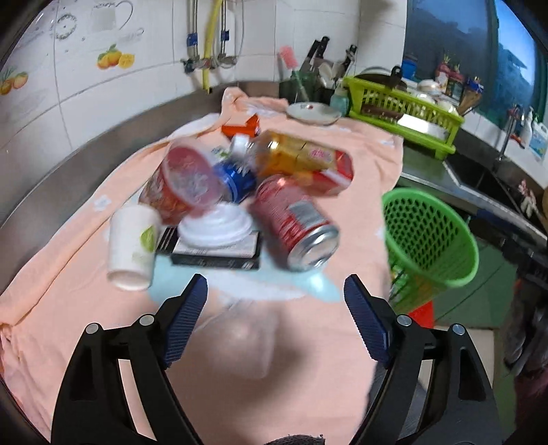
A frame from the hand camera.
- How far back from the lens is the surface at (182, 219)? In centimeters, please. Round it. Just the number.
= 23
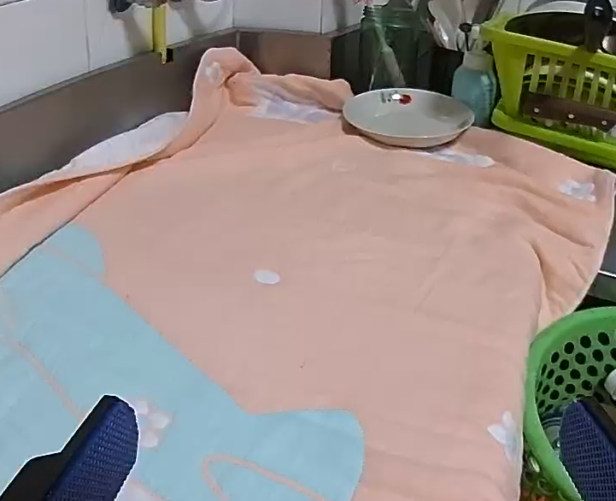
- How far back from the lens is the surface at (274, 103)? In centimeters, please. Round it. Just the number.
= 78
